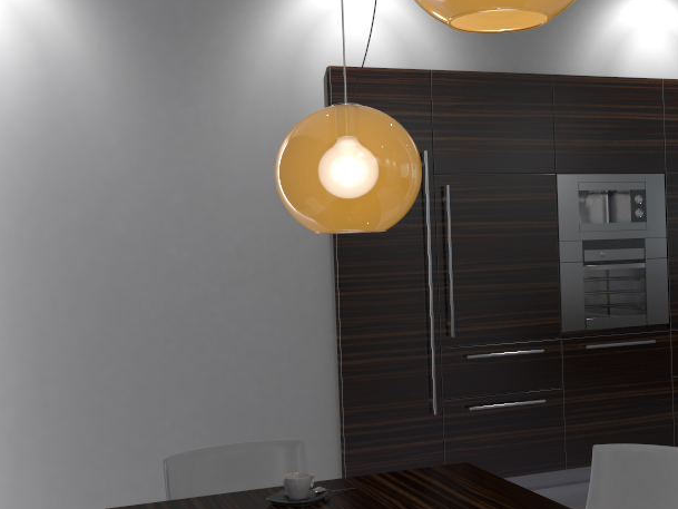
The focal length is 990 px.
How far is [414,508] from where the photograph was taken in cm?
264

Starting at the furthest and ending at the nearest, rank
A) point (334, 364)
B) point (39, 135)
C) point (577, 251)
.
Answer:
point (577, 251) → point (334, 364) → point (39, 135)

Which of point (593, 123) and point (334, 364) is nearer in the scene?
point (334, 364)

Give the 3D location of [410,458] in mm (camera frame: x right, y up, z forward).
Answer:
(405, -1158, 5586)

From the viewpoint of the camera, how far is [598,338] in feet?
19.6

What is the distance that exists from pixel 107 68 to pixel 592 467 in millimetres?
3254

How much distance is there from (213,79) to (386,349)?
5.73 ft

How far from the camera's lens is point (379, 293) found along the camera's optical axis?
5.54m

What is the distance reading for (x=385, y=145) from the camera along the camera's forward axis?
2273 millimetres

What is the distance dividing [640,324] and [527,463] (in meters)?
1.15

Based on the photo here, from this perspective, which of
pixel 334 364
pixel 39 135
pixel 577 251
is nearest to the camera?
pixel 39 135

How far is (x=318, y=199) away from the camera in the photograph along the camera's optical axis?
7.47 feet

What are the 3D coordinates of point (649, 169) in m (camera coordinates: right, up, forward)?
(1.96, 0.53, 6.09)

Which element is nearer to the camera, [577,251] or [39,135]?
[39,135]

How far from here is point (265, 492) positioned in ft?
9.55

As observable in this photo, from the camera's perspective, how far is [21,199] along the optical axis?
16.5 feet

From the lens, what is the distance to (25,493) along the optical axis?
5030 millimetres

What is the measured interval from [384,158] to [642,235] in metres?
4.22

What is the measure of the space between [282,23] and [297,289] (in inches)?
57.0

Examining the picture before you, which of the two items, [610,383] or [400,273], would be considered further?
[610,383]

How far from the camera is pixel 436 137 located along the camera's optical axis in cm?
565

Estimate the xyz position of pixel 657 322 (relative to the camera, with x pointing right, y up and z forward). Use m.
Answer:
(2.01, -0.43, 6.10)

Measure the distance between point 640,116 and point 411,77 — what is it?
1.56 m
